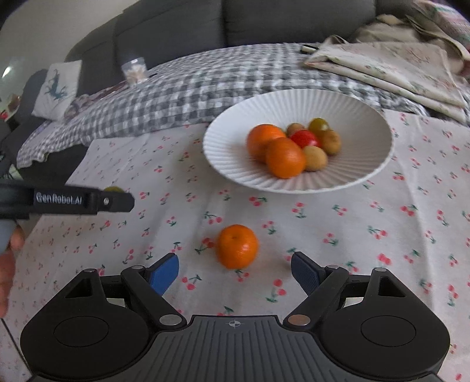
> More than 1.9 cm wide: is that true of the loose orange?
Yep.
